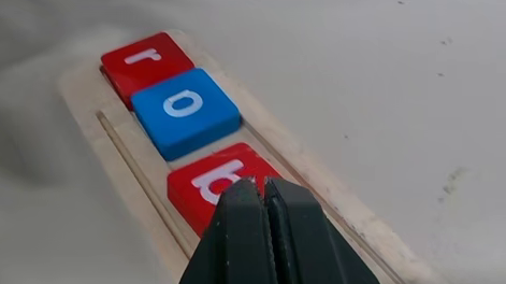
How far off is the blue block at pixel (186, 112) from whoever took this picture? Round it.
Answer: It's about 15 cm away.
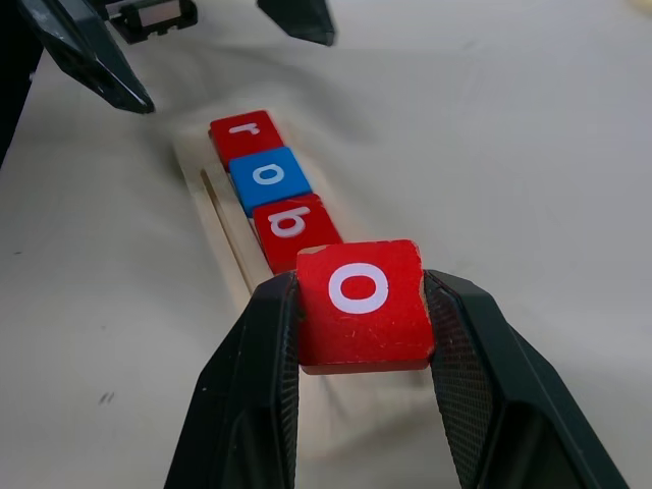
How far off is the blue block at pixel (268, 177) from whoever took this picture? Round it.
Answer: It's about 18 cm away.
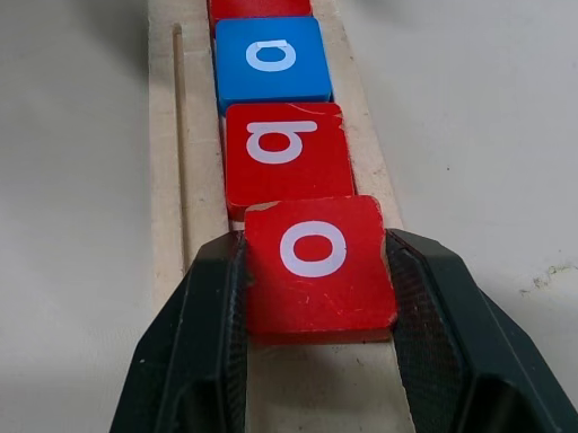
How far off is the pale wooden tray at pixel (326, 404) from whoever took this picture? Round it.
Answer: It's about 9 cm away.
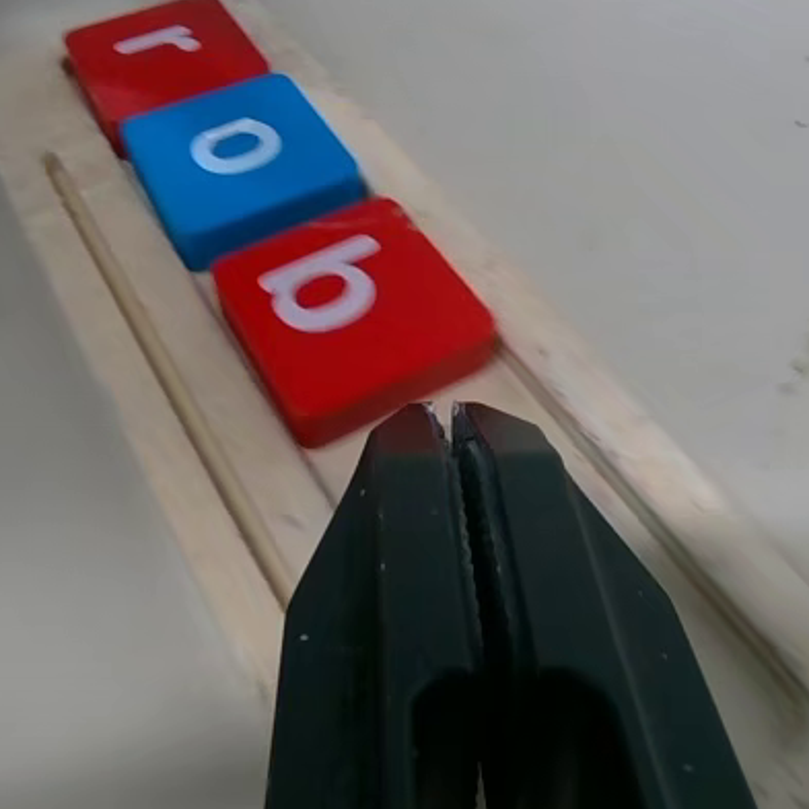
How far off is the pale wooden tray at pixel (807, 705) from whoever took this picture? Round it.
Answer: It's about 9 cm away.
